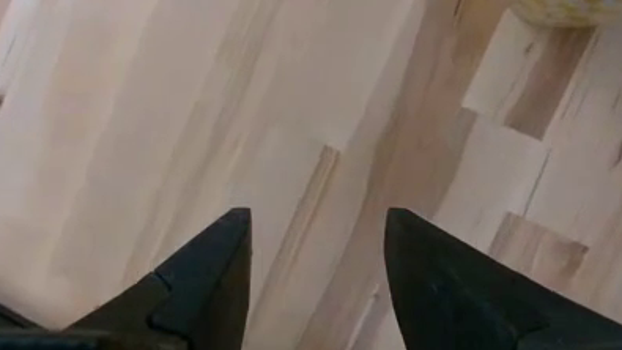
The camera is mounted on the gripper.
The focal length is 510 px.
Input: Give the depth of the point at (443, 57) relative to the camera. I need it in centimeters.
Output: 27.0 centimeters or so.
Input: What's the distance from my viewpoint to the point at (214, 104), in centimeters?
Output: Depth: 28.5 centimeters.
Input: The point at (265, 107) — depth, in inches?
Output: That's 11.1 inches.
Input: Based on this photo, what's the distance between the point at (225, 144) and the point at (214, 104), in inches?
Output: About 0.9 inches apart.
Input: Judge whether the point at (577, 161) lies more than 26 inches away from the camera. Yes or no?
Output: no
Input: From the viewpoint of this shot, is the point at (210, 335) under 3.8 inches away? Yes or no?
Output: yes
